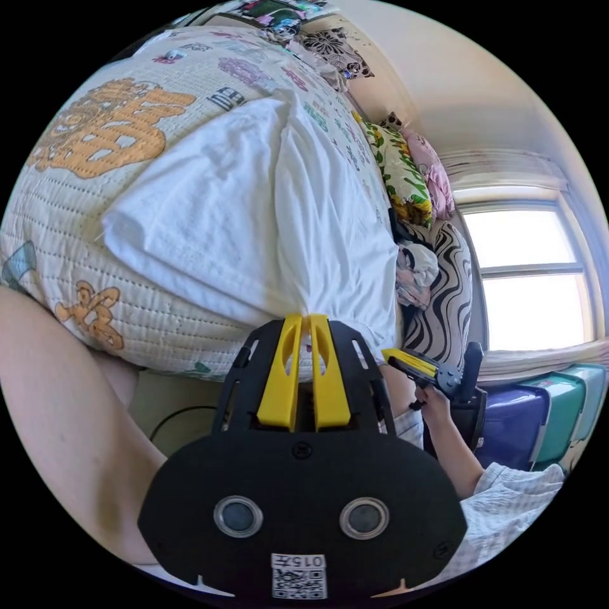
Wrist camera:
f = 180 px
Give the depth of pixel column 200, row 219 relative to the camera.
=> It's 3.9 inches away.
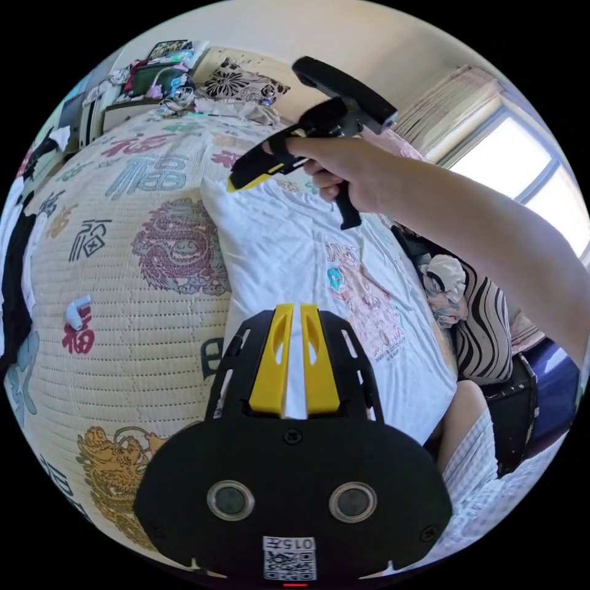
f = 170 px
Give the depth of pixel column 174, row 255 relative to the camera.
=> It's 6.1 inches away.
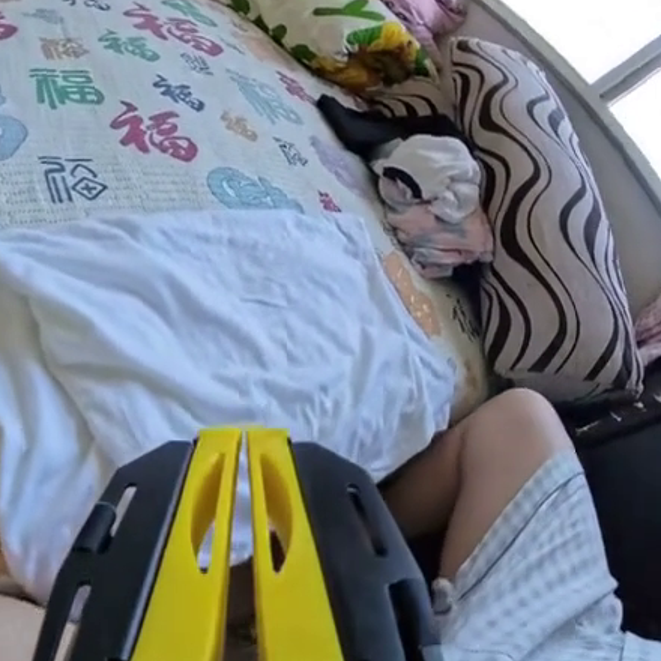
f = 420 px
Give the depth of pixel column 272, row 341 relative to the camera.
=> It's 16.3 inches away.
